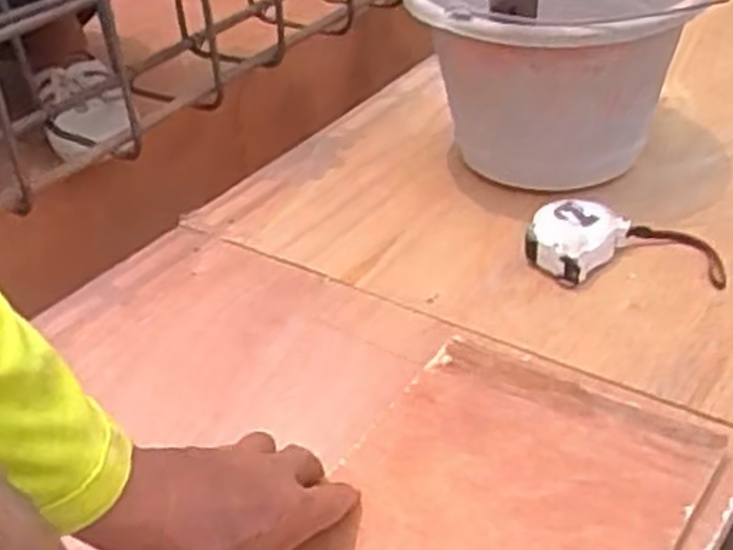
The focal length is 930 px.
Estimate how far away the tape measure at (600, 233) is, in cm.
72.0
